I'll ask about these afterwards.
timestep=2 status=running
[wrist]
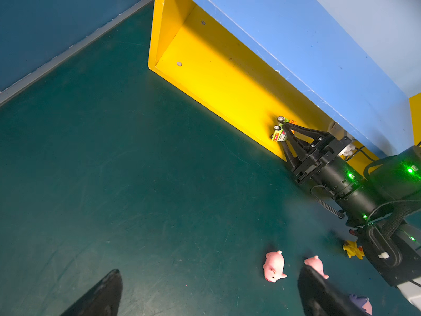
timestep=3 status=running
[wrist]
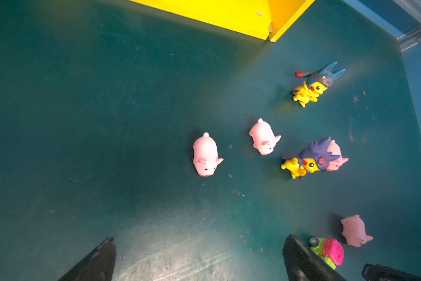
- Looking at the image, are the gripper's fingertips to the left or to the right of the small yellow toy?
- Left
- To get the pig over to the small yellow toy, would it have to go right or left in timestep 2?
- Right
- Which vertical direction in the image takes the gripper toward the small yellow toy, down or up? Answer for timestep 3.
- Up
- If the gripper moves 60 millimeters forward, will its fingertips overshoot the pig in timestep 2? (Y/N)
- N
